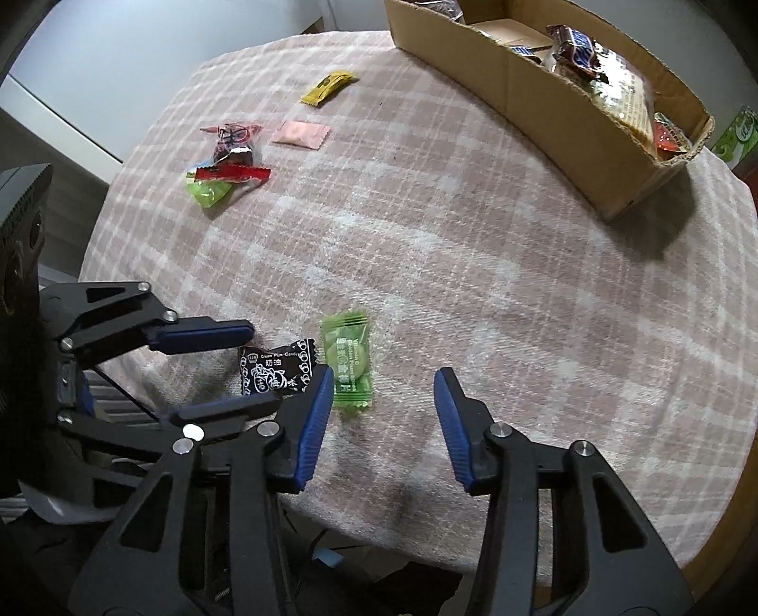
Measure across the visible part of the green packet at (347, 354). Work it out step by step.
Actual size ≈ 4.9 cm
Edge pixels: (343, 312), (353, 409)
Size in the image = √((353 - 343)² + (409 - 312)²) = 98 px
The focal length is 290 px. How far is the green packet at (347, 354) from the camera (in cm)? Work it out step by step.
Depth = focal length · actual size / size in the image = 290 · 4.9 / 98 = 14.5 cm
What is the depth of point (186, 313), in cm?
17.5
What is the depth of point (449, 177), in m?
0.160
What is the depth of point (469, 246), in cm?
14.9
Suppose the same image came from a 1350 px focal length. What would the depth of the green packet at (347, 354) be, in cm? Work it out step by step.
Depth = focal length · actual size / size in the image = 1350 · 4.9 / 98 = 67.5 cm
